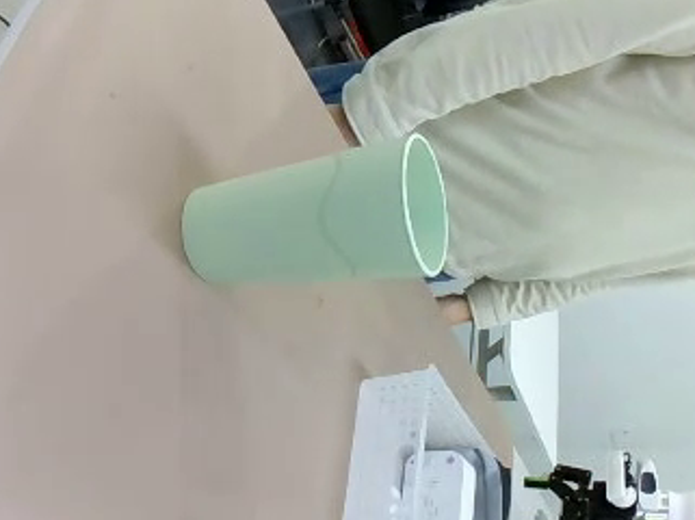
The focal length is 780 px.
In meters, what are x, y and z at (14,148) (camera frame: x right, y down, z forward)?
(-0.171, -0.060, 0.377)

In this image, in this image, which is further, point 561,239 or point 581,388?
point 581,388

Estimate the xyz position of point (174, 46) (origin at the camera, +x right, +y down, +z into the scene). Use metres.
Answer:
(-0.119, -0.149, 0.521)

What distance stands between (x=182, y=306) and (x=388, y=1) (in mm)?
2312

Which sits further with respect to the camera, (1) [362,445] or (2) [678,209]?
(2) [678,209]

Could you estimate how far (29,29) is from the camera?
395 mm

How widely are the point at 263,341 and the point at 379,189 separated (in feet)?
0.655

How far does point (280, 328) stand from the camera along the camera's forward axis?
24.37 inches

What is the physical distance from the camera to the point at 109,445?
416 millimetres

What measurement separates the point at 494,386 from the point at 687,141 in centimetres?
88.5

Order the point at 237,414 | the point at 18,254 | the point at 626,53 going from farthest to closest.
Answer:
the point at 626,53 → the point at 237,414 → the point at 18,254

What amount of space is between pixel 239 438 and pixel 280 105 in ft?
0.940

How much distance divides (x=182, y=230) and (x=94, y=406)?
0.143 m

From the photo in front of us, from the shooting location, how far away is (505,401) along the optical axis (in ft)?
5.386

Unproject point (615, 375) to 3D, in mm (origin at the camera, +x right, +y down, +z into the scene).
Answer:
(1158, 485, 3202)

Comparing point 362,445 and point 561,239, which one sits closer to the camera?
point 362,445

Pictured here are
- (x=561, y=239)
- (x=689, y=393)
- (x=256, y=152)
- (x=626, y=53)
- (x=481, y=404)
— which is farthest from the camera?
(x=689, y=393)

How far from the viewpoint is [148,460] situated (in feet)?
1.463

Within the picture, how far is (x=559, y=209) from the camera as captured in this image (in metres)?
0.914

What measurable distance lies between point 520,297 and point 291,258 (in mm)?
663

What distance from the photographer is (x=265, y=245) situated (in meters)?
0.483

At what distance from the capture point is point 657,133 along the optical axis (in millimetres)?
828

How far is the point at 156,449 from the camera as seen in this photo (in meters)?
0.455
